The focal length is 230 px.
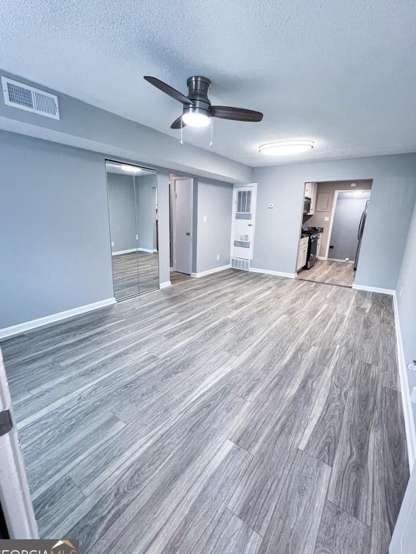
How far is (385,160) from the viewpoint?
407 cm

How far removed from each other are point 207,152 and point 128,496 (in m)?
4.57

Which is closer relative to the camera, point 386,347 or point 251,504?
point 251,504

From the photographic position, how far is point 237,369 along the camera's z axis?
7.50ft

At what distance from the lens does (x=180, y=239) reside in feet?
18.0

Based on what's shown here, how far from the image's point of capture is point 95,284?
354 cm

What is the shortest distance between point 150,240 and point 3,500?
3.78 meters

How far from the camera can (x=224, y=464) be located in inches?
56.4

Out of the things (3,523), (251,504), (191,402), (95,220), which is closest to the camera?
(3,523)

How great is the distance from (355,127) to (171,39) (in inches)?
97.8

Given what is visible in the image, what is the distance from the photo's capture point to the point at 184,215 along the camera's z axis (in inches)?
206

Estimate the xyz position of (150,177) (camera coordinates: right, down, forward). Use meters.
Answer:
(-0.99, -1.73, 4.02)

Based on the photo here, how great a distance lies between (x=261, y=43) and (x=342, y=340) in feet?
9.79

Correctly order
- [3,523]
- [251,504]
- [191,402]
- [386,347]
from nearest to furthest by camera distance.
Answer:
[3,523] → [251,504] → [191,402] → [386,347]

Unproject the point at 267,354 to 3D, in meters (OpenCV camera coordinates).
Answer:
(0.64, 0.84, 2.53)

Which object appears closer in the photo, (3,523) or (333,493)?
(3,523)

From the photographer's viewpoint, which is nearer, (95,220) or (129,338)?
(129,338)

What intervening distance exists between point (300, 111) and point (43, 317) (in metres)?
3.94

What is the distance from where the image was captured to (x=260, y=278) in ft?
17.9

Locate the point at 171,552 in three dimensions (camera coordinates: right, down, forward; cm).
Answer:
(-16, 122, 107)

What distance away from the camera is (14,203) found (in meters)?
2.62

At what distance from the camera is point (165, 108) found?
254 centimetres

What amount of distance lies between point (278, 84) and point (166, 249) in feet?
10.4
